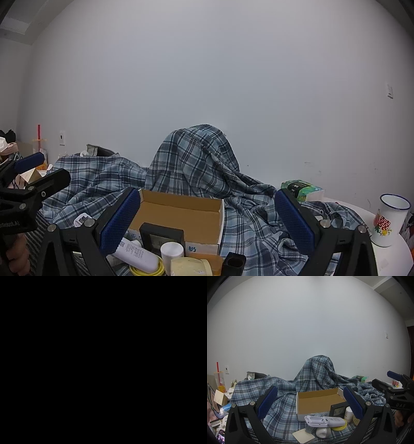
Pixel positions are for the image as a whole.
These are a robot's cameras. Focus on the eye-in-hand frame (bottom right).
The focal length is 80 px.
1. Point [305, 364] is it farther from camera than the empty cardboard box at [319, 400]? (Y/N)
Y
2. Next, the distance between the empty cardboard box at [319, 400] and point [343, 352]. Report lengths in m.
0.453 metres
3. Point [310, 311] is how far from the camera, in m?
0.574 metres
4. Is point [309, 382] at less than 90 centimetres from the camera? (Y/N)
Y
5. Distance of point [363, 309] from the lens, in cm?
62.8 centimetres
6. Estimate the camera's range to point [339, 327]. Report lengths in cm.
61.7 centimetres
